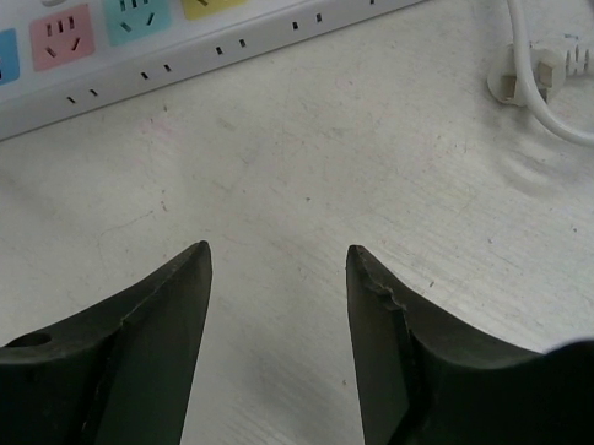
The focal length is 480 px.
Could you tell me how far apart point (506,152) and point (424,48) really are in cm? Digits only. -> 7.1
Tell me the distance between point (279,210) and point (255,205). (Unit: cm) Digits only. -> 1.2
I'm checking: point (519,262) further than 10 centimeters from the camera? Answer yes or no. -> yes
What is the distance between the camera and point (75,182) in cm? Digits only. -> 26.0
